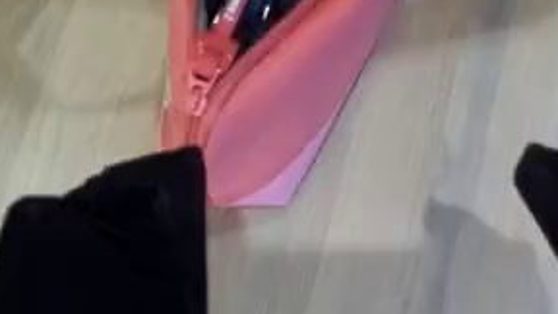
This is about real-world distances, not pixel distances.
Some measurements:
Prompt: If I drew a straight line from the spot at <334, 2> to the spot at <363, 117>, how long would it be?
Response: 3.7 inches

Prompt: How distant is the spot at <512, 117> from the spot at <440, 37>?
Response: 2.3 inches

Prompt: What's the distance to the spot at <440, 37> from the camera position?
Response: 16.0 inches

